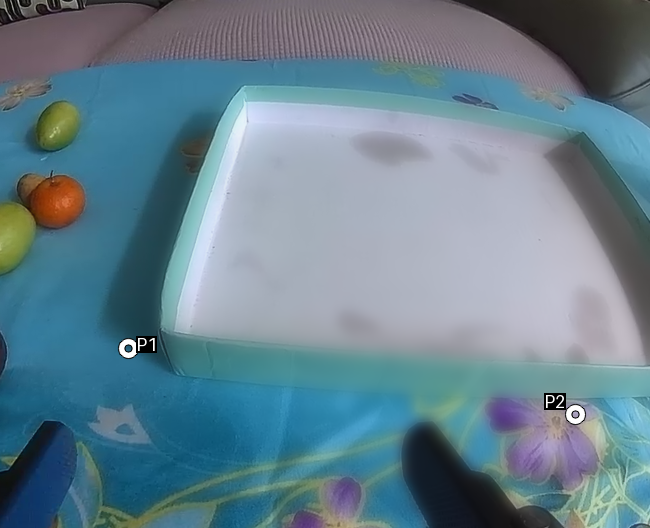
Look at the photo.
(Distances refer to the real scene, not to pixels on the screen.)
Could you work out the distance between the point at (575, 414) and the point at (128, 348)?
208 millimeters
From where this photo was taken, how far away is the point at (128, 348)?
180 millimeters
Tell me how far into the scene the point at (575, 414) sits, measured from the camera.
176 millimeters
